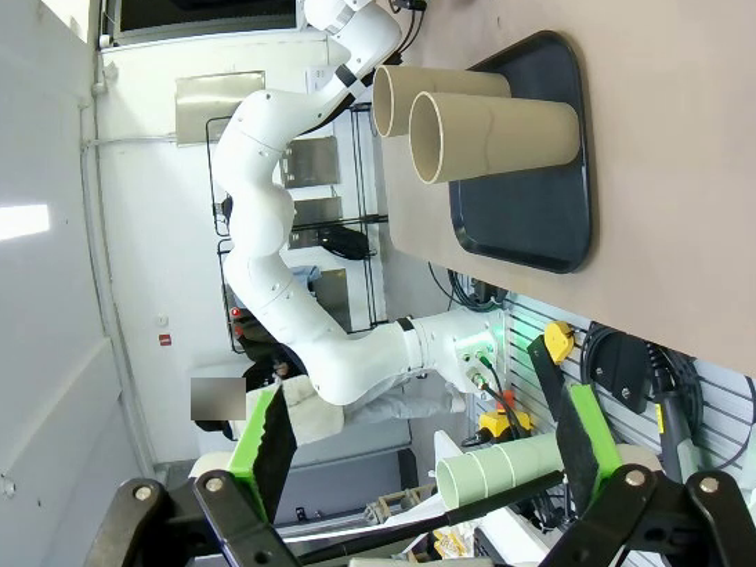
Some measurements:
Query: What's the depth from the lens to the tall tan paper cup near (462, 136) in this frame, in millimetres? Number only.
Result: 424
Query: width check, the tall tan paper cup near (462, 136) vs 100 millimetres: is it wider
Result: no
